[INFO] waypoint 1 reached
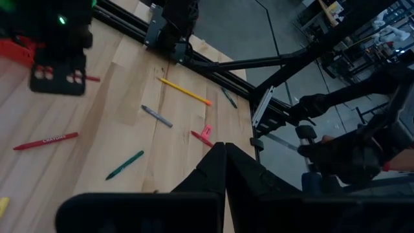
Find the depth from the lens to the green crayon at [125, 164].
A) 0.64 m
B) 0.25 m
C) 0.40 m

C) 0.40 m

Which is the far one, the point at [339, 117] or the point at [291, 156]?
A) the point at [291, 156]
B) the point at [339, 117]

B) the point at [339, 117]

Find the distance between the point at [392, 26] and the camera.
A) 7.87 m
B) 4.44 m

B) 4.44 m

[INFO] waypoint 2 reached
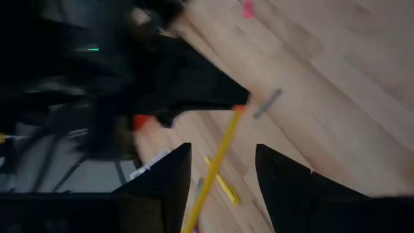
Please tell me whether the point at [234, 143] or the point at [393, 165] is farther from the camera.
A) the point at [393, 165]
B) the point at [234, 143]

B) the point at [234, 143]

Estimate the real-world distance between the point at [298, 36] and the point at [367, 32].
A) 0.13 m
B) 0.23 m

A) 0.13 m

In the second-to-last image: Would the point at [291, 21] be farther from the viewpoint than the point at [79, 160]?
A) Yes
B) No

A) Yes

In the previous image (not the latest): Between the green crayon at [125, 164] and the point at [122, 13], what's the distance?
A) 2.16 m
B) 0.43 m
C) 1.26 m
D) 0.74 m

B) 0.43 m

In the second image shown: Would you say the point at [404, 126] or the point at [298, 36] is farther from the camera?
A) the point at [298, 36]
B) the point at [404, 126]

A) the point at [298, 36]

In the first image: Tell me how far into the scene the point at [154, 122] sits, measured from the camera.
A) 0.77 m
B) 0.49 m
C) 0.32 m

B) 0.49 m

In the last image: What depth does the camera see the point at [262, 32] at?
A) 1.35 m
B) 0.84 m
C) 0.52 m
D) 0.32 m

C) 0.52 m

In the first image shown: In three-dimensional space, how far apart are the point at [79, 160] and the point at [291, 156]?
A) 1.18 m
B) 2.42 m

B) 2.42 m

